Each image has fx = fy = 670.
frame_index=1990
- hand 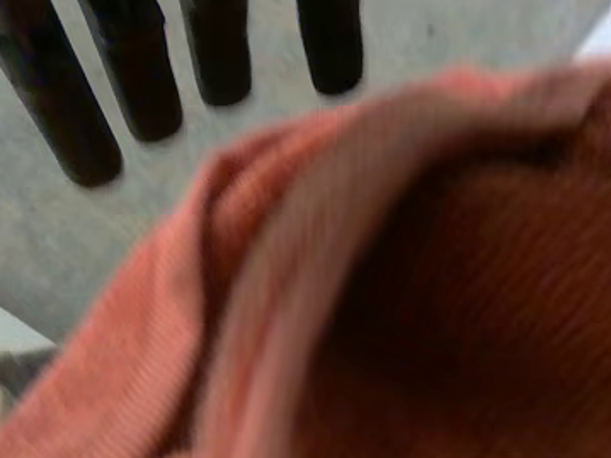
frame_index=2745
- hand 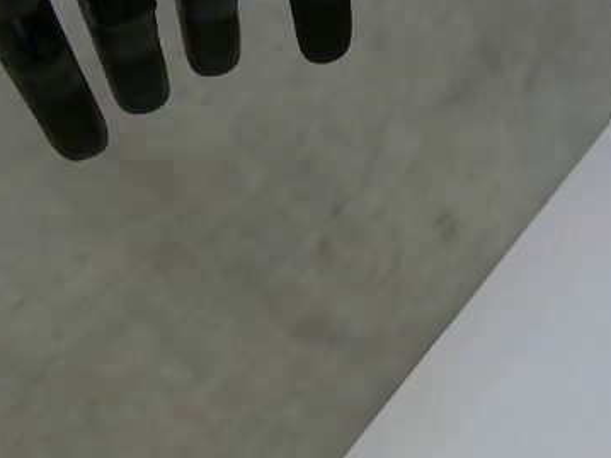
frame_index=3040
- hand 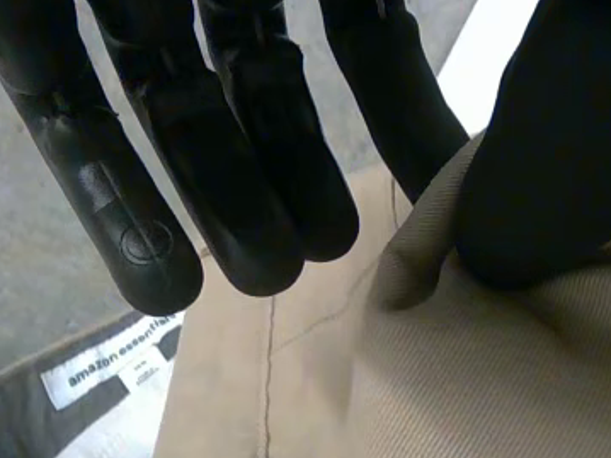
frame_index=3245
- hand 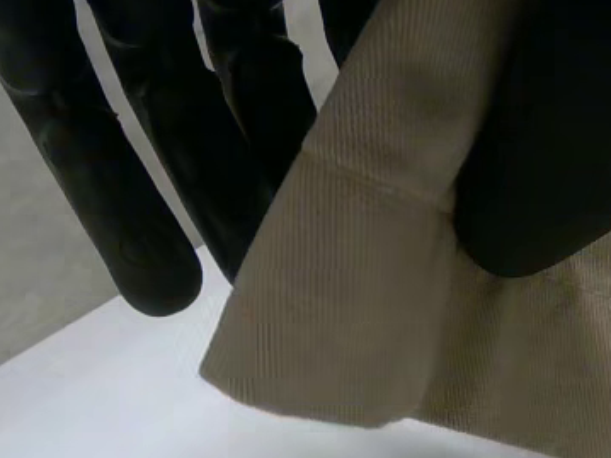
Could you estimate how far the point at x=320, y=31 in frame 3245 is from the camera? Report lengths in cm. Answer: The point at x=320, y=31 in frame 3245 has a depth from the camera of 68.3 cm.
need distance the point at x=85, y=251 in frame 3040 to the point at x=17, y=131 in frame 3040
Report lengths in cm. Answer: From the point at x=85, y=251 in frame 3040 to the point at x=17, y=131 in frame 3040 it is 9.9 cm.
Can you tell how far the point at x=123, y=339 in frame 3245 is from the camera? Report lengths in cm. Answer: The distance between the lens and the point at x=123, y=339 in frame 3245 is 44.9 cm.
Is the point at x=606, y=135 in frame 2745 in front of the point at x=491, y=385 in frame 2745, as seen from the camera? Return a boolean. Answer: False
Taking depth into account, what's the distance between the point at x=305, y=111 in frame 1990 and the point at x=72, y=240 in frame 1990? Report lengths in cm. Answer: The direct distance between the point at x=305, y=111 in frame 1990 and the point at x=72, y=240 in frame 1990 works out to 19.7 cm.
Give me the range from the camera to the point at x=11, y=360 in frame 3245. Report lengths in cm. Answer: Relative to the camera, the point at x=11, y=360 in frame 3245 sits at a depth of 54.8 cm.
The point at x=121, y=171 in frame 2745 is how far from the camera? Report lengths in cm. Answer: The distance between the lens and the point at x=121, y=171 in frame 2745 is 64.1 cm.
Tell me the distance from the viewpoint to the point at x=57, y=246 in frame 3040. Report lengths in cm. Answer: The z-distance from the camera to the point at x=57, y=246 in frame 3040 is 52.4 cm.
